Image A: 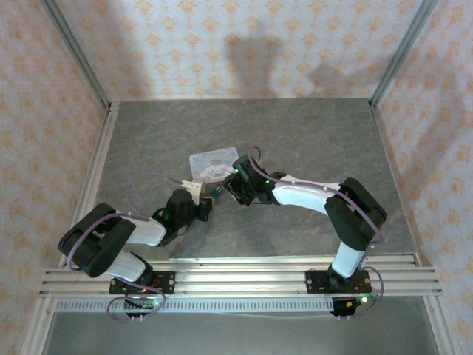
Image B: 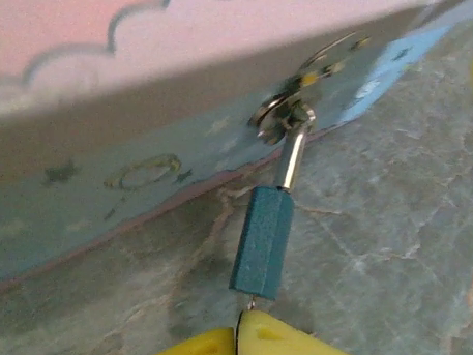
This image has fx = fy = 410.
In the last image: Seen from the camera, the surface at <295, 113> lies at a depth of 100 millimeters.
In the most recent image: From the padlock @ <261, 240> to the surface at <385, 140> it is 111 millimeters.
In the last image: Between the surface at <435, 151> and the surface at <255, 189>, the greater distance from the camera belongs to the surface at <435, 151>.
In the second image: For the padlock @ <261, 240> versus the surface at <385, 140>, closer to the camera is the padlock @ <261, 240>.
